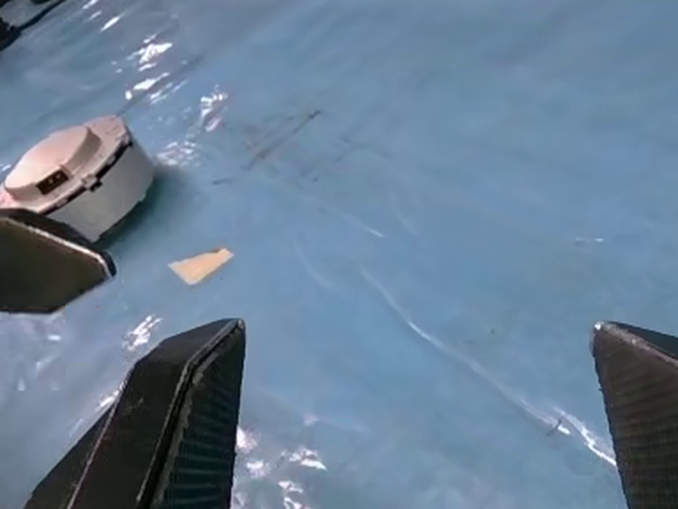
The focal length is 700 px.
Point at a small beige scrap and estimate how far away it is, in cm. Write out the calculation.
Pixel: (202, 265)
Endpoints: (178, 275), (232, 257)
Span in the image = √((232 - 178)² + (275 - 257)²) = 57 px
Real span ≈ 2.8 cm
Distance from the camera = focal length · real span / span in the image = 700 · 2.8 / 57 = 34.4 cm
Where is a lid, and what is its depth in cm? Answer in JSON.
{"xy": [62, 156], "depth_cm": 37.4}
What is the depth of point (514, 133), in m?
0.303
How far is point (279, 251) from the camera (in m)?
0.306
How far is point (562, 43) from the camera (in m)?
0.344
